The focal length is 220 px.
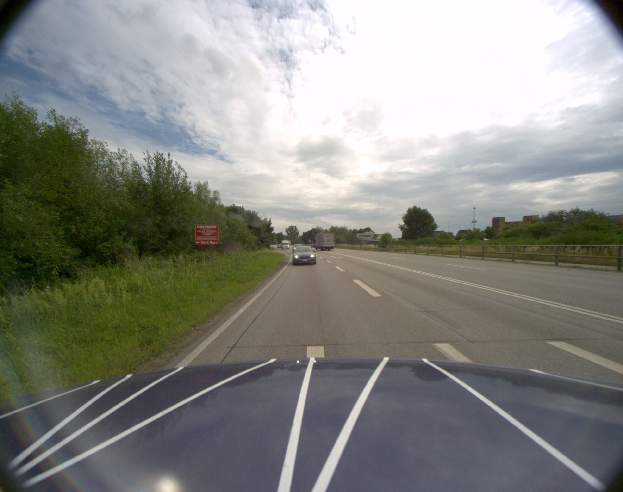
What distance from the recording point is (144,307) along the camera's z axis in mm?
5492

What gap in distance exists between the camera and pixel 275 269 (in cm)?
1519

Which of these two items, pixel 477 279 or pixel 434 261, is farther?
pixel 434 261

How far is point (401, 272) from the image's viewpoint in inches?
465

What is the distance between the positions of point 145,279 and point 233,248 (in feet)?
62.6

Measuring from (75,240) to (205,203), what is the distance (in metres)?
9.55

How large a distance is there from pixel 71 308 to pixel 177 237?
40.2 ft

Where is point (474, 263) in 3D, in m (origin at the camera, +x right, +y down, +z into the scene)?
(10.93, 1.05, 14.78)

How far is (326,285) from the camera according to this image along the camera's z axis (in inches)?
350

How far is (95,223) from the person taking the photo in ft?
34.8

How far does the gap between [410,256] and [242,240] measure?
68.9ft

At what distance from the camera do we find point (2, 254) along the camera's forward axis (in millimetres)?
5705

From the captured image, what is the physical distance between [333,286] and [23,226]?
9.26 meters

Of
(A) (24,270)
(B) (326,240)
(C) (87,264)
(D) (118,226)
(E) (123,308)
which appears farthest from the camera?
(B) (326,240)

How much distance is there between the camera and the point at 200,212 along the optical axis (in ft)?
55.0

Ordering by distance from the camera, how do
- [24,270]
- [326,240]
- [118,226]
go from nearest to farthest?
[24,270]
[118,226]
[326,240]

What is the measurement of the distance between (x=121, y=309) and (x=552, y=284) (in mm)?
12964

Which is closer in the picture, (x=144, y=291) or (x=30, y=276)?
(x=144, y=291)

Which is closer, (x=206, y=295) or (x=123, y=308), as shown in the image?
(x=123, y=308)

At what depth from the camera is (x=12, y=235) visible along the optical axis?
583cm

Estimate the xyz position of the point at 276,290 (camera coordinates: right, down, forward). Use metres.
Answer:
(-1.36, 1.58, 8.19)

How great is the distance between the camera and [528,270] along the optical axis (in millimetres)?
11301

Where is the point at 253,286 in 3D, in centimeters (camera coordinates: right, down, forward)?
(-238, 152, 872)
